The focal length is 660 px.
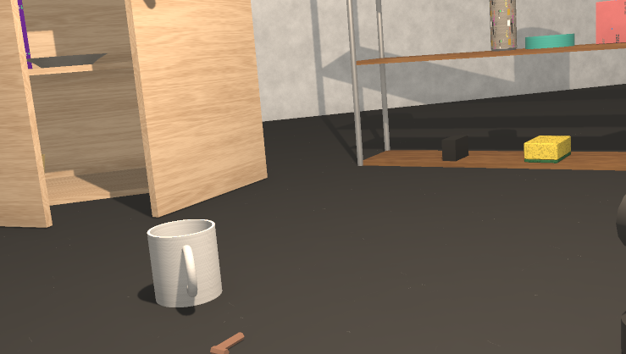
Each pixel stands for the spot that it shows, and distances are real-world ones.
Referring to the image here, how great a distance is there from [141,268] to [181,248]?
0.629 feet

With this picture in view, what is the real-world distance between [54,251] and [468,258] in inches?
24.10

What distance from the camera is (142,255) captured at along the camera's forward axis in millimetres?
946

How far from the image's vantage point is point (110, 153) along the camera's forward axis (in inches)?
64.43

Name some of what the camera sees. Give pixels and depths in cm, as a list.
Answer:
- hex key (226, 345): 61.6 cm
- mug (183, 257): 72.4 cm

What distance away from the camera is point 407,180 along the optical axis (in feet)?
4.28

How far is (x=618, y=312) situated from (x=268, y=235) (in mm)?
521

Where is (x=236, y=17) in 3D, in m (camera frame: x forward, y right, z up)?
(1.335, -0.154, 0.323)

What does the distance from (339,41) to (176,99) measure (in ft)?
5.34

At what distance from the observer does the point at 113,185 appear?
145.3cm

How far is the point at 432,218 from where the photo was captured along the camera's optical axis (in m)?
1.01

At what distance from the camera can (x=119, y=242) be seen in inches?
40.33

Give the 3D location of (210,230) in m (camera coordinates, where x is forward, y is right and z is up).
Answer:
(0.742, -0.115, -0.060)

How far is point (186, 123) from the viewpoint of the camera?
47.81 inches

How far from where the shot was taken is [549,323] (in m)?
0.61
